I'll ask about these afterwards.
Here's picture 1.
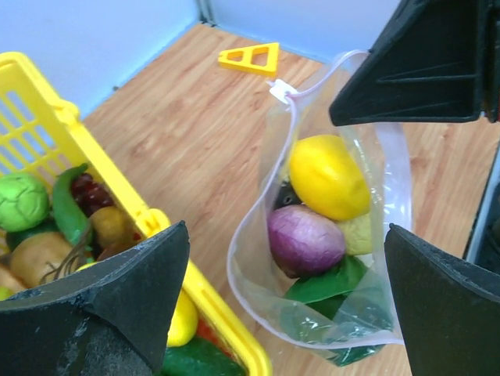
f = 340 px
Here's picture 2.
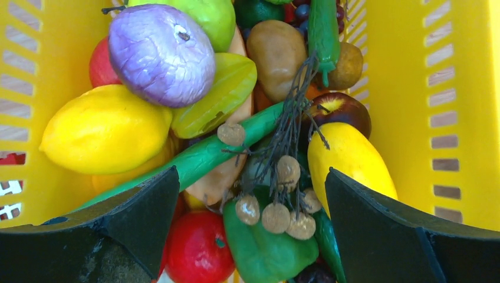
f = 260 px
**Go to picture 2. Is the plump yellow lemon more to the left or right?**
left

